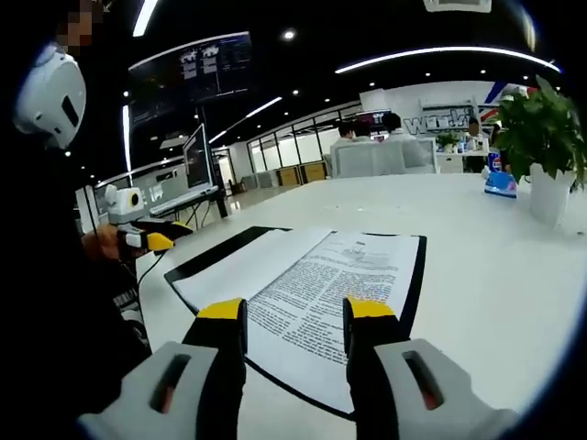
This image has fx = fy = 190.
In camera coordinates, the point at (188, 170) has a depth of 83 cm.
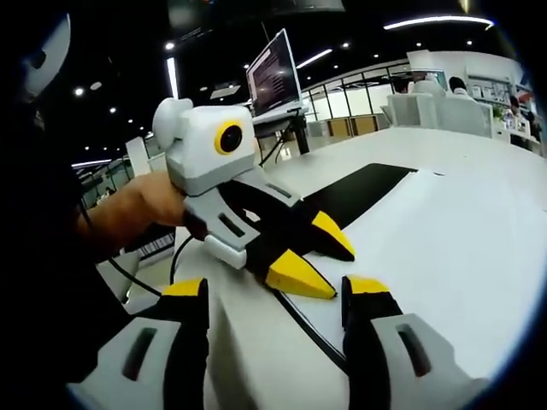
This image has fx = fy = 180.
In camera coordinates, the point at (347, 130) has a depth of 509 cm.
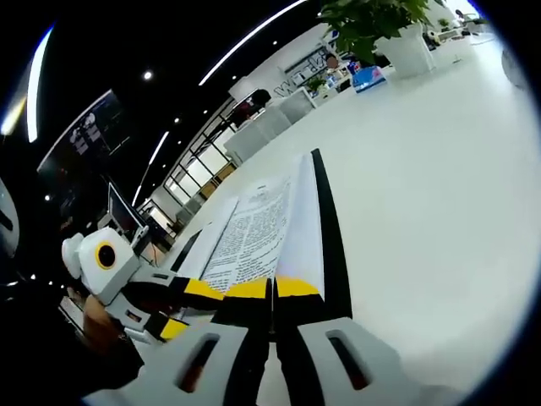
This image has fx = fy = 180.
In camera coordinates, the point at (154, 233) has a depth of 71 cm.
